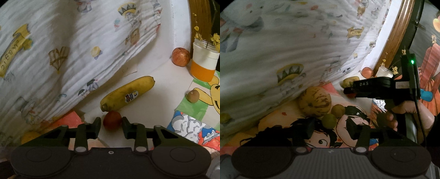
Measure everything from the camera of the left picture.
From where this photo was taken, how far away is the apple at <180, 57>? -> I'd say 240 millimeters.
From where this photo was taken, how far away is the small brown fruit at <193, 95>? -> I'd say 154 millimeters.
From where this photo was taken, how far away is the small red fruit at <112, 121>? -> I'd say 152 millimeters.
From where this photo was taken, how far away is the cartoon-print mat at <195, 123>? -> I'd say 127 millimeters.
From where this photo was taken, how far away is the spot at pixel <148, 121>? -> I'd say 161 millimeters.
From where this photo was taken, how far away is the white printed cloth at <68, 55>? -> I'd say 119 millimeters.
